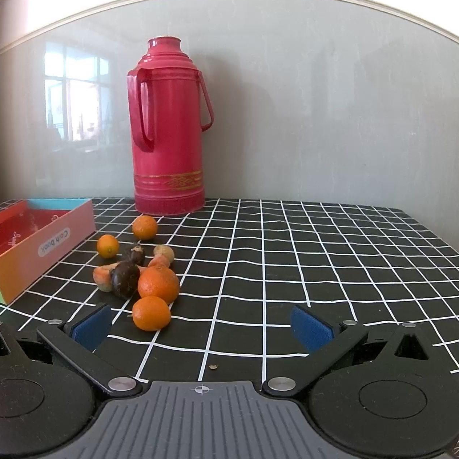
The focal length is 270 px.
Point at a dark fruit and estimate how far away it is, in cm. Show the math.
Pixel: (124, 275)
Edge pixels: (119, 296), (128, 260)
Size in pixels = sqrt((128 - 119)^2 + (296 - 260)^2) = 37 px
True size ≈ 3.8 cm
Distance from the camera = focal length * true size / size in pixels = 270 * 3.8 / 37 = 27.7 cm
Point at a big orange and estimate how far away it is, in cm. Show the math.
Pixel: (158, 281)
Edge pixels: (139, 278), (179, 288)
Size in pixels = sqrt((179 - 139)^2 + (288 - 278)^2) = 41 px
True size ≈ 4.0 cm
Distance from the camera = focal length * true size / size in pixels = 270 * 4.0 / 41 = 26.3 cm
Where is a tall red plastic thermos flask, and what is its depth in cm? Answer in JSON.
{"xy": [165, 85], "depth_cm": 42.5}
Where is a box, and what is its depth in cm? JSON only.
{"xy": [17, 227], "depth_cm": 43.6}
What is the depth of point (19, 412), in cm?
3.8
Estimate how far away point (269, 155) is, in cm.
58.2
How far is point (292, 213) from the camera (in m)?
0.517
